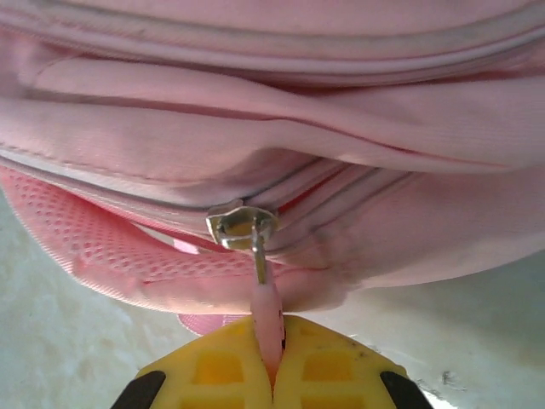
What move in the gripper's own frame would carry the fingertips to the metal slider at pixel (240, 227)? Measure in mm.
8 to the left, 35 up, 0 back
